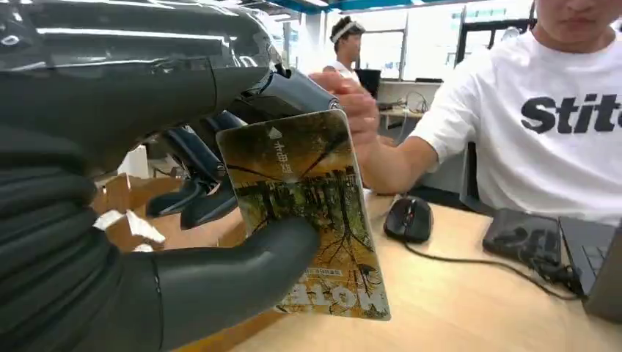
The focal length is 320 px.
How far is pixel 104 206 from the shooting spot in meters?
0.346

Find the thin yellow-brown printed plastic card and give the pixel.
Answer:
[308, 213]
